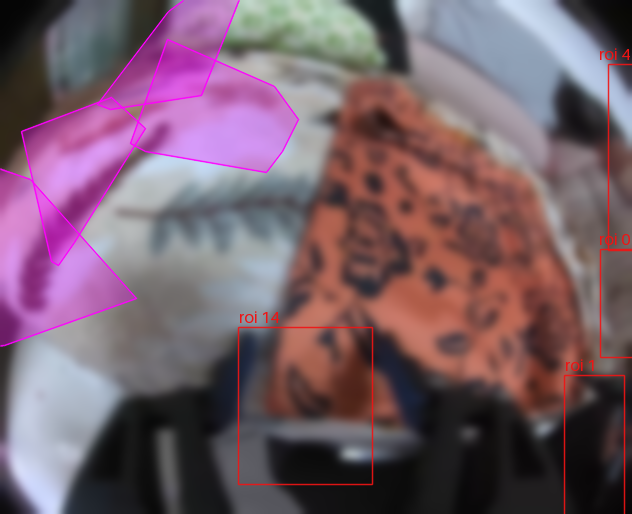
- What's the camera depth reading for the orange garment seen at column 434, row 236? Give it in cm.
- 17.2 centimeters.
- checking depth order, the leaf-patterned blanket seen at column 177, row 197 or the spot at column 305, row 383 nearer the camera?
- I'd say the spot at column 305, row 383.
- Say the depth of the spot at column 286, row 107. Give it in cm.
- Approximately 23.9 centimeters.
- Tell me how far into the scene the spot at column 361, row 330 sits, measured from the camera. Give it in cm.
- Looks like 11.9 centimeters.
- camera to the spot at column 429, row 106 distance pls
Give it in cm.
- Roughly 44.3 centimeters from the viewpoint.
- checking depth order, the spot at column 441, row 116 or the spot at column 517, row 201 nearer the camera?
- The spot at column 517, row 201, I think.
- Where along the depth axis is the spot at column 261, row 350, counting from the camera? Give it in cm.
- I'd say 11.3 centimeters.
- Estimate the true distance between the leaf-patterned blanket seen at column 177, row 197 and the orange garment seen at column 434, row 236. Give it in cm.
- About 18.9 centimeters.
